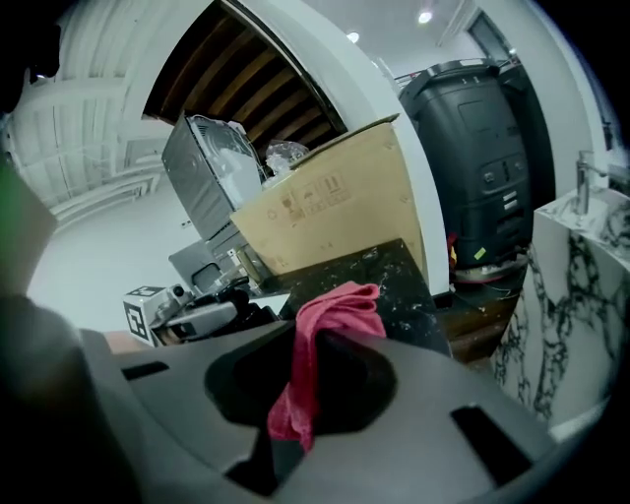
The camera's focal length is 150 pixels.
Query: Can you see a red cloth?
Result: yes
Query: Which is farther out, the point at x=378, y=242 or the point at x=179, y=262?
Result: the point at x=179, y=262
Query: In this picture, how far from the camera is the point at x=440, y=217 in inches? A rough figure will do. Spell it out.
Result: seventeen inches
